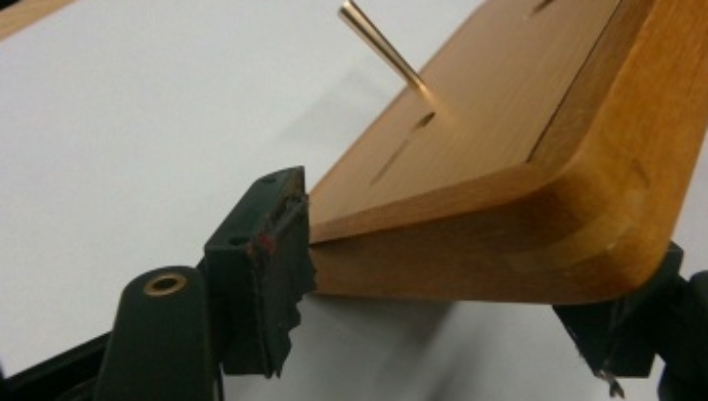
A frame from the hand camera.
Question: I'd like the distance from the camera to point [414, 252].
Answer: 9.0 centimeters

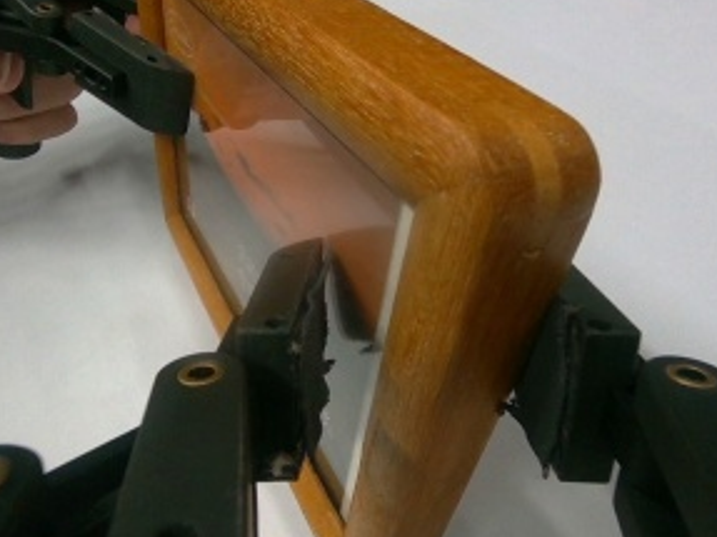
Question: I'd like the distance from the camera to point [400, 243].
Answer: 6.8 centimeters

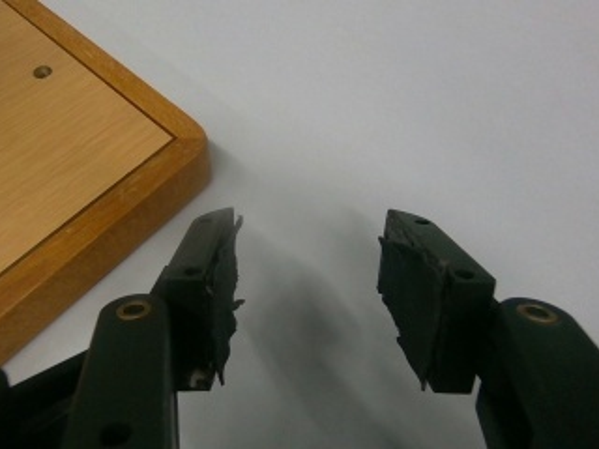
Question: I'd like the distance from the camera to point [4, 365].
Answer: 9.9 centimeters

